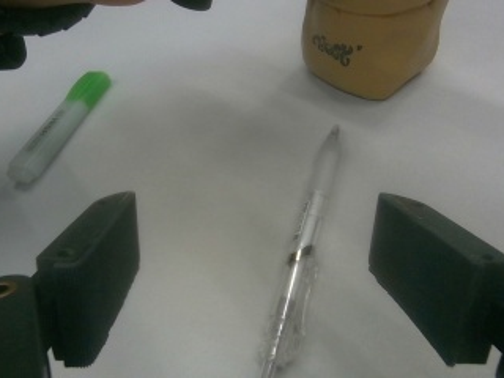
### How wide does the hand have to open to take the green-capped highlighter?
0.9 inches

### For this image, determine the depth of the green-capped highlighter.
10.5 inches

